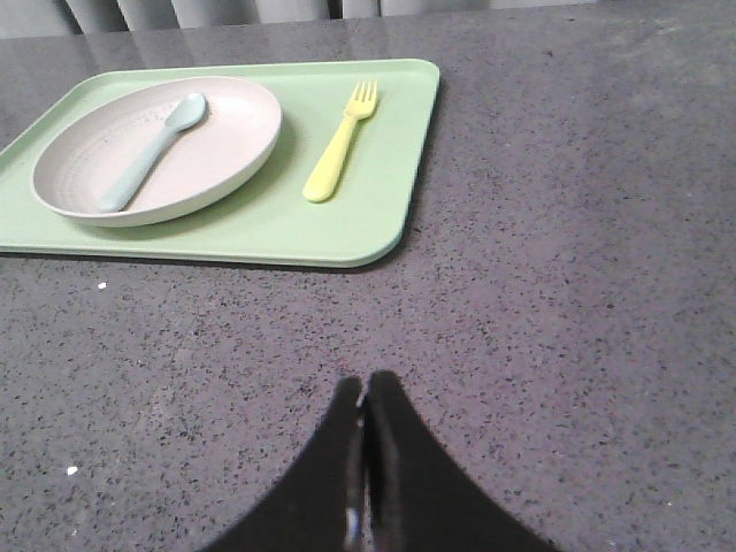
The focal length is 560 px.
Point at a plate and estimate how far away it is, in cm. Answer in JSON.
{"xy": [215, 155], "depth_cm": 46.6}
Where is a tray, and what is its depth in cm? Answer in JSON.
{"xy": [265, 223], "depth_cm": 39.3}
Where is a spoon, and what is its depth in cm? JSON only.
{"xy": [190, 109], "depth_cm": 51.2}
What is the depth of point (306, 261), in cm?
34.7
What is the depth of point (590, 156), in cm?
39.8
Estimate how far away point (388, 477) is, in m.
0.077
